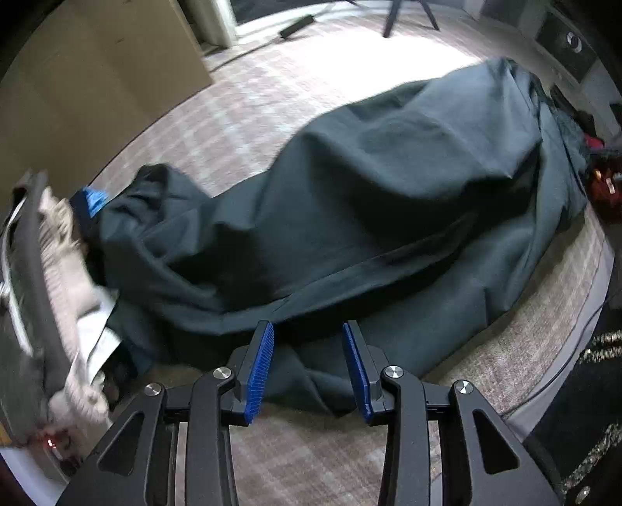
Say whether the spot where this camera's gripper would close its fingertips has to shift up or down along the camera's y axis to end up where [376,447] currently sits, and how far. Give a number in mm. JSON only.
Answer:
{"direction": "down", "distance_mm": 123}

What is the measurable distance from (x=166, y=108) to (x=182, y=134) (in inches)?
2.96

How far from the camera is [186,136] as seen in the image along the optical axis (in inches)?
10.33

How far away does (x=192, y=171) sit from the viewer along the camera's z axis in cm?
25.3

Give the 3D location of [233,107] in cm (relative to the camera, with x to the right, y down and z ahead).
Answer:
(-10.5, -21.8, 27.3)

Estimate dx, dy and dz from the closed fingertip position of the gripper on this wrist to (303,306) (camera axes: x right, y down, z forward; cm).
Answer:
(-0.2, -0.9, 0.9)

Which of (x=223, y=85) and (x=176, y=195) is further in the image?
(x=223, y=85)

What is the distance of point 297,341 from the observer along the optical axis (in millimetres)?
151

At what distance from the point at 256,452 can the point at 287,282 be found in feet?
0.525

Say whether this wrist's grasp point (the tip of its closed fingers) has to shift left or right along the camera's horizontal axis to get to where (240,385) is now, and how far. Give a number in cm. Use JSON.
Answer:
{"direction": "left", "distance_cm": 2.2}

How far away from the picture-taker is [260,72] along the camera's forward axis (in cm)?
29.0

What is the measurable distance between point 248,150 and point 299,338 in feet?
0.722

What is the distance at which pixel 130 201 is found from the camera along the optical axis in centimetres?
17.9

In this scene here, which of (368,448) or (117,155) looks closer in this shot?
(368,448)

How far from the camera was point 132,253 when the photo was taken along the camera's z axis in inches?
5.49

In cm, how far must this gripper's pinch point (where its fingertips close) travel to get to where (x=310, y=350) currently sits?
3.1

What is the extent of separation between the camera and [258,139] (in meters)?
0.258

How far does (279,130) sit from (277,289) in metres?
0.212

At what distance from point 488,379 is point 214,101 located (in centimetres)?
47.5

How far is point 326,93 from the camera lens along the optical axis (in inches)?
10.72

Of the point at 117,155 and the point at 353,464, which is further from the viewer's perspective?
the point at 117,155

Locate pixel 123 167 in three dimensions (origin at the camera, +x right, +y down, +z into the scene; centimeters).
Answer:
(-28.0, -14.4, 26.1)

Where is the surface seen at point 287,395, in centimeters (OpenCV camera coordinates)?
(-1.4, 8.8, 14.1)

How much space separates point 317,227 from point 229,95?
0.294 meters

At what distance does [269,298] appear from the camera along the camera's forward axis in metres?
0.148
